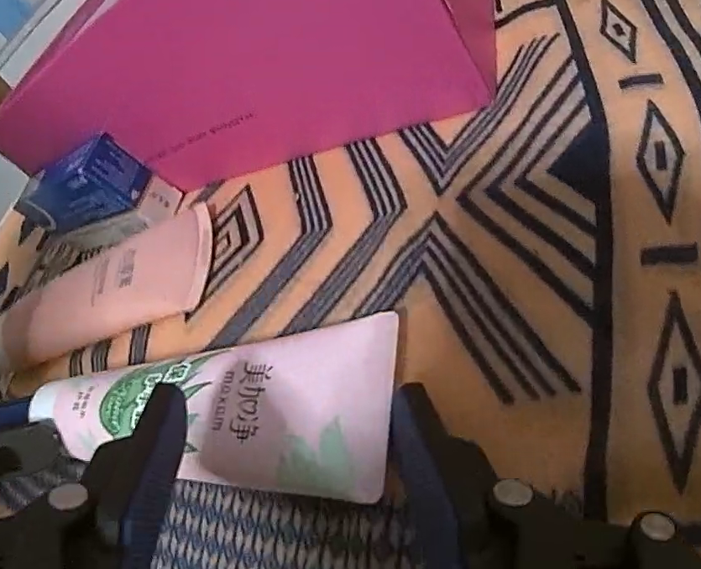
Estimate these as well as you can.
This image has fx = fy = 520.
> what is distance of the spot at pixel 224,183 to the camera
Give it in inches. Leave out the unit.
10.1
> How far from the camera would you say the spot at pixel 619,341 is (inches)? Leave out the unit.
4.3
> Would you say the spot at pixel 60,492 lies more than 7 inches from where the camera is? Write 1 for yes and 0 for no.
0
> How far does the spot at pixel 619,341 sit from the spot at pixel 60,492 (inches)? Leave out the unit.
4.7
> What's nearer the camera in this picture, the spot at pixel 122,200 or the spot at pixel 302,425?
spot at pixel 302,425
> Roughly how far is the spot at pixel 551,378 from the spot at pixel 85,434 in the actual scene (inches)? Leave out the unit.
5.8
